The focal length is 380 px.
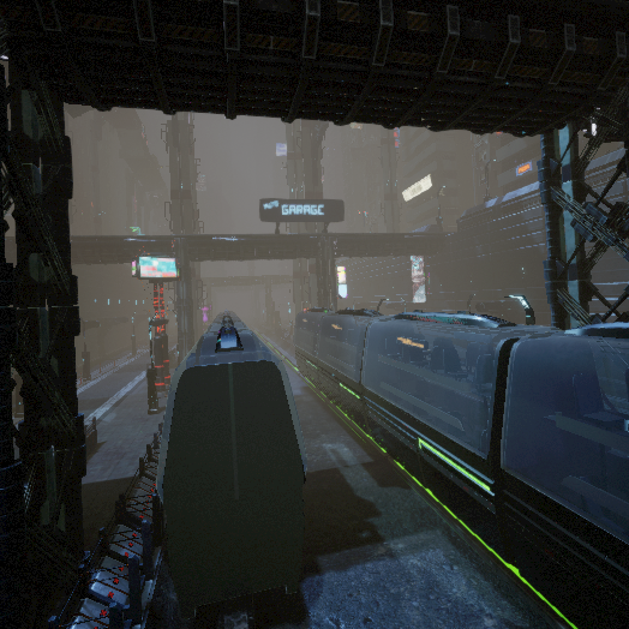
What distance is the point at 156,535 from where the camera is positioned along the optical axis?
9899 millimetres

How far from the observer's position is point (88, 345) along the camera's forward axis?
48.2 metres

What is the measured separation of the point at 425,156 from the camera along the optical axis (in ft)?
211

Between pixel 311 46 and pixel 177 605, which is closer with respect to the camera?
pixel 311 46

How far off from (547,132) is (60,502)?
47.4ft

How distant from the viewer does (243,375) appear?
26.1ft

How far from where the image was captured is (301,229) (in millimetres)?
57442

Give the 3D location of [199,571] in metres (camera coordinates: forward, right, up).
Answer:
(7.91, -2.24, -5.02)

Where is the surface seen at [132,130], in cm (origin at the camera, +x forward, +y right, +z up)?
(7607, -3633, 3713)

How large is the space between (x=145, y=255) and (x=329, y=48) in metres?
22.0

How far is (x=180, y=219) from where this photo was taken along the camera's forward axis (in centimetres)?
4410

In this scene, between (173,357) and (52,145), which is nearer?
(52,145)

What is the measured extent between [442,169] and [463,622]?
6413cm

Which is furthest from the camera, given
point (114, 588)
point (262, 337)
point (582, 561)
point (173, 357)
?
point (262, 337)

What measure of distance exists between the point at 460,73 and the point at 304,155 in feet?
138

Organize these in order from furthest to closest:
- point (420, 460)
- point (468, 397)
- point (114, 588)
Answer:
1. point (468, 397)
2. point (420, 460)
3. point (114, 588)

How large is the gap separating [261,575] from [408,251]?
35.3 meters

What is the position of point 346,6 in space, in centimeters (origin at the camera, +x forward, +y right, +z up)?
(640, 56, 539)

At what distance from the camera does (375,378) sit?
16105 mm

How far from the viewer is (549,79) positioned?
774cm

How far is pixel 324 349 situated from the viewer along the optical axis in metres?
24.2

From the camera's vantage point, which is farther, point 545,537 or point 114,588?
point 114,588

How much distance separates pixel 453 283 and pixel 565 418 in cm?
3487
